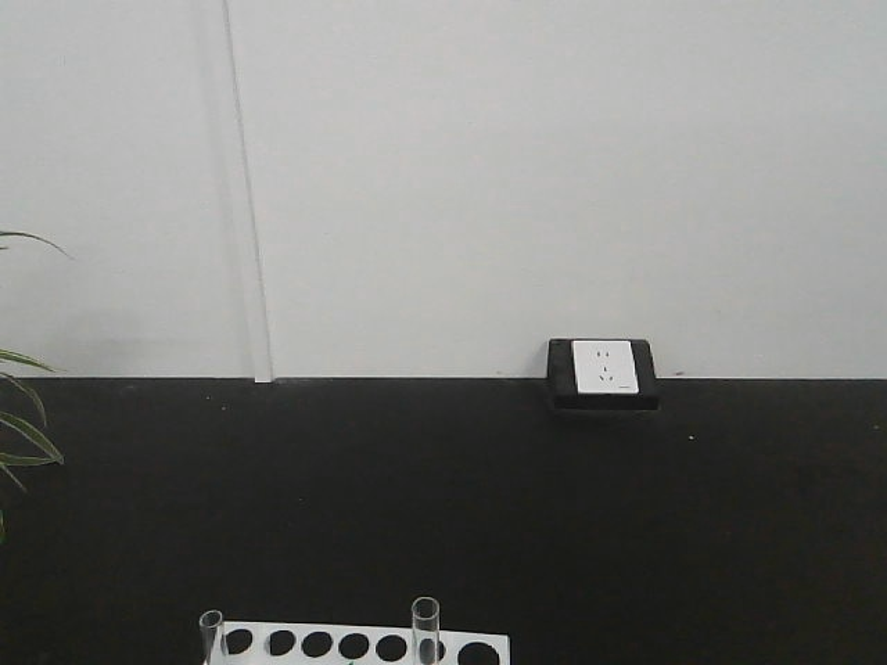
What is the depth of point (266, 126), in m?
0.90
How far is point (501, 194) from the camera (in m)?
0.94
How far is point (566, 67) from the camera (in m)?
0.87
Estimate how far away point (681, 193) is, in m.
0.94
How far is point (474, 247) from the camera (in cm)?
96.4
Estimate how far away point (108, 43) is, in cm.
85.9
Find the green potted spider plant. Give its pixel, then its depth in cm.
(53, 457), 86.5 cm
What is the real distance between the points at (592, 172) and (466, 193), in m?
0.17
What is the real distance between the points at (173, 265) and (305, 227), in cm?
20.6
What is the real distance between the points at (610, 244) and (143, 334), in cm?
70.9
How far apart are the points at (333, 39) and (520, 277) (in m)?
0.40
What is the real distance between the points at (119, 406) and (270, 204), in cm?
37.1
